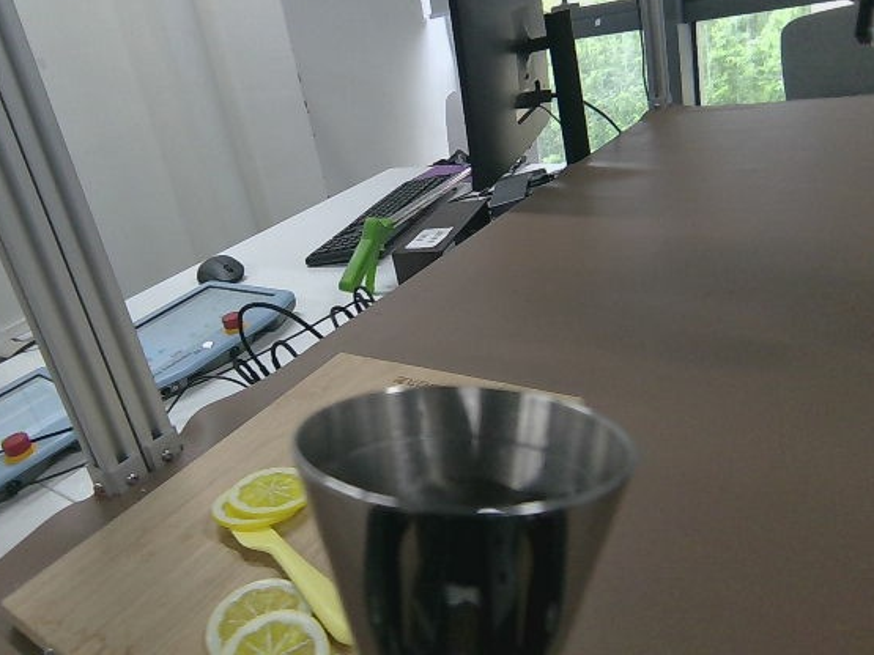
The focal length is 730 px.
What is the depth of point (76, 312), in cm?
52.0
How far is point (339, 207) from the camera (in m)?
1.64
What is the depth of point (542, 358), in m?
0.62
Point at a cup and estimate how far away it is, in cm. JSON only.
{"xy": [440, 474], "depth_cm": 17.4}
